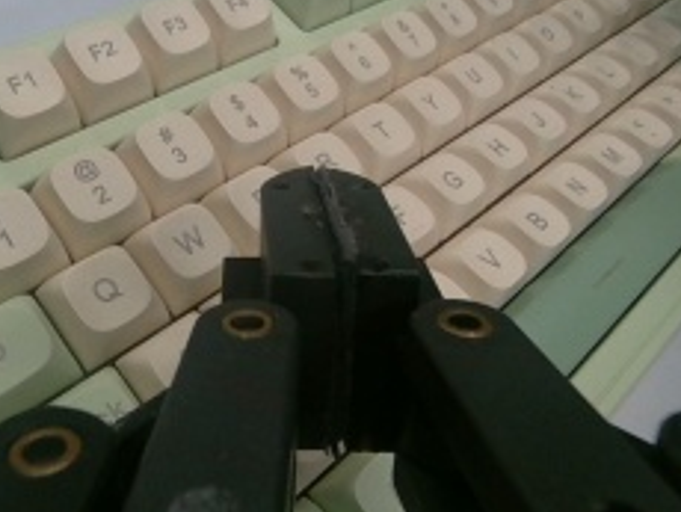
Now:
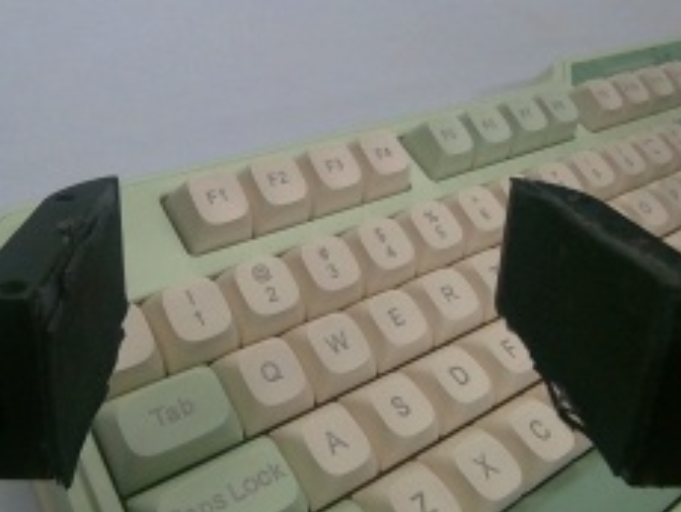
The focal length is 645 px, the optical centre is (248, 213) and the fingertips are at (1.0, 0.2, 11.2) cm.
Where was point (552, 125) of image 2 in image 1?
out of view
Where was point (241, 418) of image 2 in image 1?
[74, 352]
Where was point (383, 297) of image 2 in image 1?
[245, 177]
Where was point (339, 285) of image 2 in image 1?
[188, 171]
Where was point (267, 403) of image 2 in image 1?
[104, 329]
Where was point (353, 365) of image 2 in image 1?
[211, 264]
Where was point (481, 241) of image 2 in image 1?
[363, 94]
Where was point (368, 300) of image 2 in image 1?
[229, 183]
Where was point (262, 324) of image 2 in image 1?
[93, 232]
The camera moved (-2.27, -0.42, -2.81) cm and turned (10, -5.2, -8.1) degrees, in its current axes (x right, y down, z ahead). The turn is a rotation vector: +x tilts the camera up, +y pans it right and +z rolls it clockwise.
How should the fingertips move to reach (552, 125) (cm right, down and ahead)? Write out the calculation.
Match in image 1: out of view, so can't triangulate
Depth ≈ 22.6 cm
Right of the camera = (x - centre x) · depth / focal length = (552 - 248) · 22.6 / 645 = 10.7 cm
Down from the camera = (y - centre y) · depth / focal length = (125 - 213) · 22.6 / 645 = -3.1 cm
Offset = (right, down, depth) - fingertips = (10.7, -3.1, 22.6) - (1.0, 0.2, 11.2) = (9.7, -3.3, 11.4) cm
Would the fingertips close on that exact spot? no
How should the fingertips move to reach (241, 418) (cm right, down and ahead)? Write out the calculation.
Match in image 1: (74, 352)
Lens distortion: small
Corrected for the turn = (74, 352) rotated by (-10, 5.2, 8.1) degrees = (102, 448)
Parallax in x = 102 - 241 = -139 px
Pixels from centre = 102 - 248 = -146 px
Depth = (focal length · move right - pixels from centre · move ahead) / parallax = (645 · (-2.27) - (-146) · (-2.81)) / (-139) = (-1464.15 - 410.26) / (-139) = -1874.41 / (-139) = 13.5 cm
Right of the camera = (x - centre x) · depth / focal length = (241 - 248) · 13.5 / 645 = -0.1 cm
Down from the camera = (y - centre y) · depth / focal length = (418 - 213) · 13.5 / 645 = 4.3 cm
Offset = (right, down, depth) - fingertips = (-0.1, 4.3, 13.5) - (1.0, 0.2, 11.2) = (-1.1, 4.1, 2.3) cm
Would the fingertips close on that exact spot? no
